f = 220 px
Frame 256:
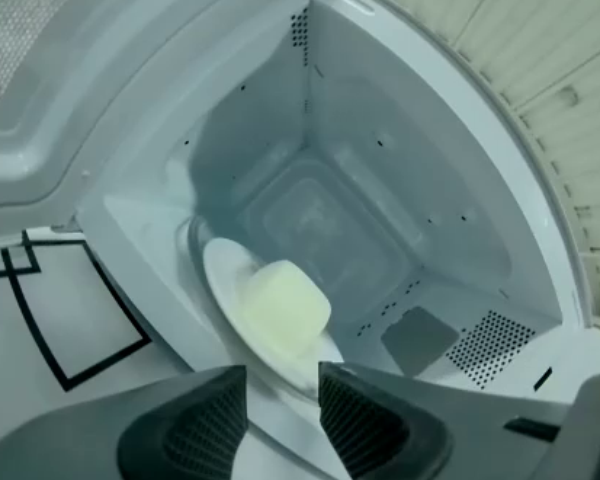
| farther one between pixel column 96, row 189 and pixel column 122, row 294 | pixel column 122, row 294 |
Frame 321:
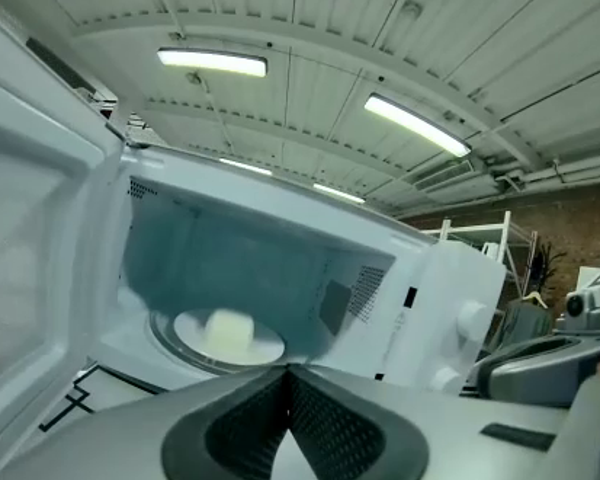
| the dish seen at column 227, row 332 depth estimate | 239 millimeters |
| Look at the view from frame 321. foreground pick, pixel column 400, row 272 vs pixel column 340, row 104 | pixel column 400, row 272 |
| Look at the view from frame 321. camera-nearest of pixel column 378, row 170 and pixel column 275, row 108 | pixel column 275, row 108 |
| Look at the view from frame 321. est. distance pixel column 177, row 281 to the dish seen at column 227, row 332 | 225 millimeters |
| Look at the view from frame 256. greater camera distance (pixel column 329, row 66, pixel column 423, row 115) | pixel column 329, row 66 |
